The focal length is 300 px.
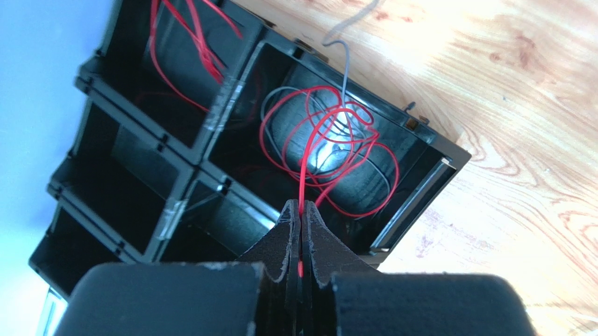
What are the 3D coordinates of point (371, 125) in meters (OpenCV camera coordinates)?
(0.062, -0.041, 0.275)

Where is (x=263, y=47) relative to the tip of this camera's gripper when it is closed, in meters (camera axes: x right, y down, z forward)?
(-0.027, -0.105, 0.062)

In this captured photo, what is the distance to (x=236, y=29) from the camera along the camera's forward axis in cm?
21.5

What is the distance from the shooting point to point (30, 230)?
1.218 ft

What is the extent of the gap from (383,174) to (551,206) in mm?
140

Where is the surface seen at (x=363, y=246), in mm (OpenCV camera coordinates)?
(52, 66, 265)

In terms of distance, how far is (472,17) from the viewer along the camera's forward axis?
237 millimetres

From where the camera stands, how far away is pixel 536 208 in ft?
0.837

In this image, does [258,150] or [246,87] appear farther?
[258,150]

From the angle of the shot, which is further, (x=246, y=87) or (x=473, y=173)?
(x=473, y=173)

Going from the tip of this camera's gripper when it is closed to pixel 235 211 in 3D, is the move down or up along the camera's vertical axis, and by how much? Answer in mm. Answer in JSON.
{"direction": "down", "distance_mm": 26}

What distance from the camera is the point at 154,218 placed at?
1.076 ft

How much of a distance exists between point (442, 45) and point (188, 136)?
8.85 inches

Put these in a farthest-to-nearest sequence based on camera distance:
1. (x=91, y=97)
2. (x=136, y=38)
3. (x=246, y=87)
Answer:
1. (x=136, y=38)
2. (x=91, y=97)
3. (x=246, y=87)

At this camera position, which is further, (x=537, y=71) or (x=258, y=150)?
(x=258, y=150)

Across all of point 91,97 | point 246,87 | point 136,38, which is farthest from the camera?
point 136,38

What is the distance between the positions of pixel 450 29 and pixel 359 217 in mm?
180

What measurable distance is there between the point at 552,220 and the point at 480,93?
125 millimetres

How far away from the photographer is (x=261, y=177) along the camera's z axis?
10.82 inches

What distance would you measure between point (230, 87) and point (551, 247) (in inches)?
11.73

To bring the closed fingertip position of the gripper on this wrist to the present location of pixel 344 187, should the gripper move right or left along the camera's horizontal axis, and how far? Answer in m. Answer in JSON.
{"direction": "right", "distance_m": 0.041}

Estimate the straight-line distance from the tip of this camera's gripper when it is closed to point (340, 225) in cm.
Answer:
14.5

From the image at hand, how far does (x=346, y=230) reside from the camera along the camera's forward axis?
0.928 ft

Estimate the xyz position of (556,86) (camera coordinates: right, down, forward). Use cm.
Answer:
(19.6, -6.6, 23.2)

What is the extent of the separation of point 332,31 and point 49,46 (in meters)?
0.256

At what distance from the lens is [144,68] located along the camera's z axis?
0.327 metres

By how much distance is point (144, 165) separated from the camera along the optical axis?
1.176ft
